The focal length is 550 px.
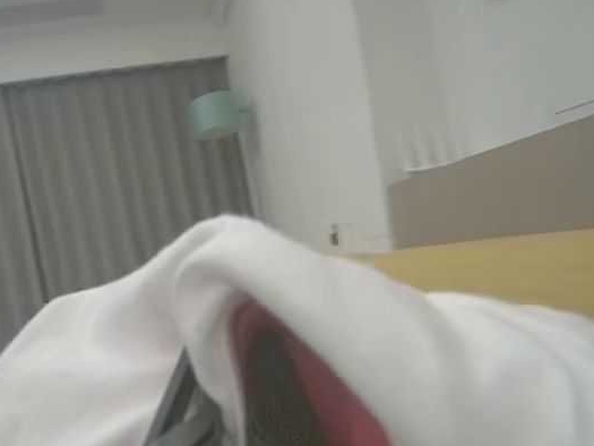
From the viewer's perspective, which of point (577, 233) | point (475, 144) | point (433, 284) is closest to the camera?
point (577, 233)

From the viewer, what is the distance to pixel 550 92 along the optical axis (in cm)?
153.3

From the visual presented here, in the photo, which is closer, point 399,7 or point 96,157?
point 399,7

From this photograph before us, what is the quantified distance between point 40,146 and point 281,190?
160.1 cm

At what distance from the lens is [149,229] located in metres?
3.559

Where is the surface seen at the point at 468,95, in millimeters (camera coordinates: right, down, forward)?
(524, -384, 1851)

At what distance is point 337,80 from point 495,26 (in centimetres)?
63.0

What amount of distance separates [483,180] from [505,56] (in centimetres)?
42.5

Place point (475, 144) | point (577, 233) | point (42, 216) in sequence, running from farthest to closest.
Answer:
point (42, 216), point (475, 144), point (577, 233)

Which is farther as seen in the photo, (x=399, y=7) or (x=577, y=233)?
(x=399, y=7)

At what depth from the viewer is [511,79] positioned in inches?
65.56

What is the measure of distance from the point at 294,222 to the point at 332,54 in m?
0.961

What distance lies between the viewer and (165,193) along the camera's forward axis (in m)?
3.616

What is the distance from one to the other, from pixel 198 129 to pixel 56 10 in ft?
3.655

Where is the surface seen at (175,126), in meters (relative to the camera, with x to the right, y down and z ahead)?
(-0.798, -0.629, 3.697)

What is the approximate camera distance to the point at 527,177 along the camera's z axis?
1.316 metres

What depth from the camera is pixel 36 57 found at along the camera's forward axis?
3447mm

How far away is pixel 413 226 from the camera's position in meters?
1.840

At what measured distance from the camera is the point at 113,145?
3.563 metres

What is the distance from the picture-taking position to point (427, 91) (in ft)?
6.572

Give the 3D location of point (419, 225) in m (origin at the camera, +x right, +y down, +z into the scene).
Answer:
(0.375, 0.015, 1.797)

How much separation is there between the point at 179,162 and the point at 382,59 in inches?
78.45
